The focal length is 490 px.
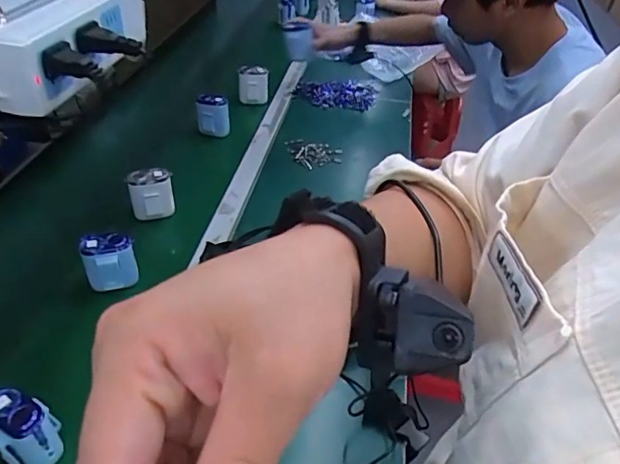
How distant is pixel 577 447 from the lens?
0.493 ft

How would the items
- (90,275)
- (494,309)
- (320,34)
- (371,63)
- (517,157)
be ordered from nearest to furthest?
(494,309) → (517,157) → (90,275) → (320,34) → (371,63)

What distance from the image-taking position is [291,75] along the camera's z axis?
1289 millimetres

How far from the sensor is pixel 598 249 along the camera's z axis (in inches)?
7.16

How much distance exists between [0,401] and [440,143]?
2172mm

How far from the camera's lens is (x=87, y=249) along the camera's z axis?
693 millimetres

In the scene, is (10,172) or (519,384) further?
(10,172)

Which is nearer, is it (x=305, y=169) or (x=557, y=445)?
(x=557, y=445)

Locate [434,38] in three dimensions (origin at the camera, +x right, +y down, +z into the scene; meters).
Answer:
(0.334, -0.518, 1.321)

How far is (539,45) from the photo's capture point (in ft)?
3.25

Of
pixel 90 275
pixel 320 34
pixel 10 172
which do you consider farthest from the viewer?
pixel 320 34

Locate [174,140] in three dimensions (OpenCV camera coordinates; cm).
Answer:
(-27.7, -18.8, 100.9)

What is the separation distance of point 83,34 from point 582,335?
36.0 cm

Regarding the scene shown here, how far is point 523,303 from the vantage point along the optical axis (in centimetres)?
18.3

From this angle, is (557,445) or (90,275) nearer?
(557,445)

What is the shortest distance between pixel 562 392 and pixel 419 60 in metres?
1.46

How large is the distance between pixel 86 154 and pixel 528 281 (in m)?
0.90

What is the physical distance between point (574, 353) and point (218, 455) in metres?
0.11

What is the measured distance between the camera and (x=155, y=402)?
0.437ft

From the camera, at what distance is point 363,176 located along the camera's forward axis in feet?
3.47

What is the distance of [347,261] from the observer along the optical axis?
190 millimetres

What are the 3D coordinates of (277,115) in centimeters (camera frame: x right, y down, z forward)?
(-8.0, -28.6, 121.1)

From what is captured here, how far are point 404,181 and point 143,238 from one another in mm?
683
